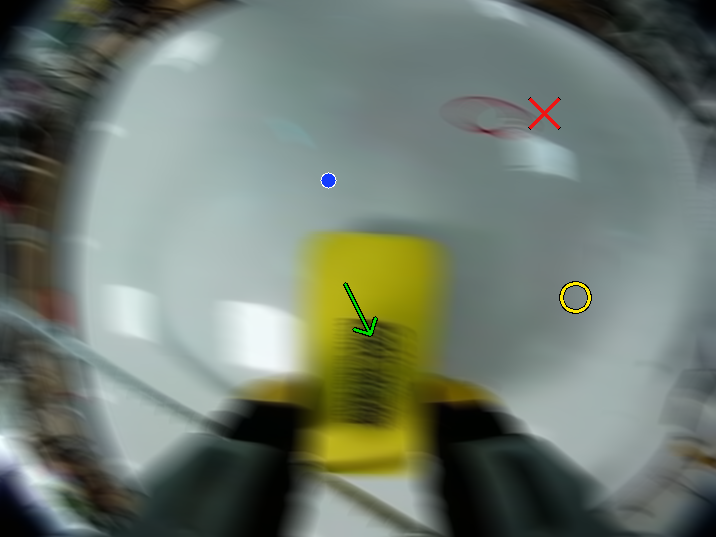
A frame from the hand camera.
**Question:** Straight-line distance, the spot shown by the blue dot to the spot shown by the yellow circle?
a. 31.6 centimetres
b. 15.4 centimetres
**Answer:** b

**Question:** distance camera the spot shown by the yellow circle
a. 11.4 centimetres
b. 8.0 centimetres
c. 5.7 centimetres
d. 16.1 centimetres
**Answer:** a

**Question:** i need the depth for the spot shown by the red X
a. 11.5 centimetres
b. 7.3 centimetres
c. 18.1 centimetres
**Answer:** a

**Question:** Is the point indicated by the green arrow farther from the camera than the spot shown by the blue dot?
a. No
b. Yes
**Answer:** a

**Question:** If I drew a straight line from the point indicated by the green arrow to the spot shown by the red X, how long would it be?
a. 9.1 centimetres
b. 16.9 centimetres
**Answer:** b

